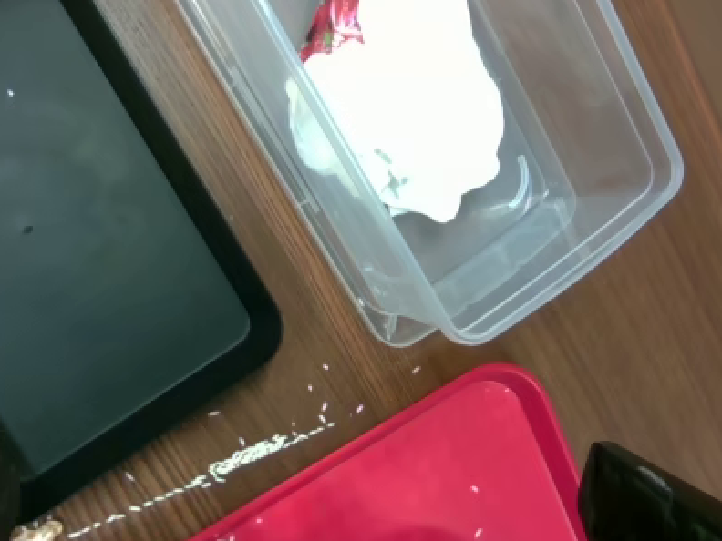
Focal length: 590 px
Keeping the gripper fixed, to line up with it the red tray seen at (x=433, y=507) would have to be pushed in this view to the left.
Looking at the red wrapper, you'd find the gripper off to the left in this shot.
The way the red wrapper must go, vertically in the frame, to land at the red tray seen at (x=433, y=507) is down.
